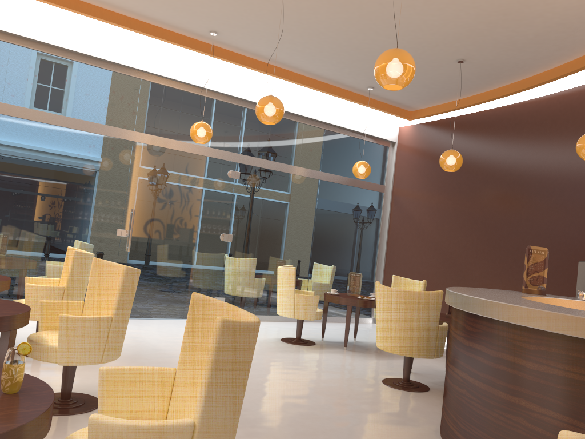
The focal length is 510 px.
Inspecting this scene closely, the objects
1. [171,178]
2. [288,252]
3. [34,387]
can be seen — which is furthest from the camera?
[288,252]

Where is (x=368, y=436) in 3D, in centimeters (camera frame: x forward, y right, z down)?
(359, 54, 154)

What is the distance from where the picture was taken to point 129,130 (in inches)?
281

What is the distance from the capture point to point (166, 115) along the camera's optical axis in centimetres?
741

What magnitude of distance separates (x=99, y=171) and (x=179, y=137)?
1.27 meters

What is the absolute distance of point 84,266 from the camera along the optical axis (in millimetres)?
4831

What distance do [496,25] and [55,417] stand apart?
225 inches

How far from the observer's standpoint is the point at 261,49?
7.18 meters

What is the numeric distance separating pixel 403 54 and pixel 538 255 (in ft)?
7.18

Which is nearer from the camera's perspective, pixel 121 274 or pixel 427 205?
pixel 121 274

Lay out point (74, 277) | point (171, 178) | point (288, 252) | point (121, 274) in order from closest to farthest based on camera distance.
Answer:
point (121, 274)
point (74, 277)
point (171, 178)
point (288, 252)

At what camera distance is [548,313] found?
8.26 feet

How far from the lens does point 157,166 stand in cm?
735

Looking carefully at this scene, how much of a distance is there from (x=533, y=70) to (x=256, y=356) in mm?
5232

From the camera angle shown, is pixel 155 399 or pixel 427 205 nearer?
pixel 155 399

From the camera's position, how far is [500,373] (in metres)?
2.79

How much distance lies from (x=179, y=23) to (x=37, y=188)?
280cm

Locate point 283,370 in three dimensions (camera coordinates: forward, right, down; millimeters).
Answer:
(5230, -97, 1554)

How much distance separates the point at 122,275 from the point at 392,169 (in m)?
7.19

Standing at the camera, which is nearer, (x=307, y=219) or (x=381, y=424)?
(x=381, y=424)

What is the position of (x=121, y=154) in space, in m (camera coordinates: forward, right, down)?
(7.07, -2.39, -0.90)

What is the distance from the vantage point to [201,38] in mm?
7014

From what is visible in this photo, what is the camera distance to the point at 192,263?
7.66 m
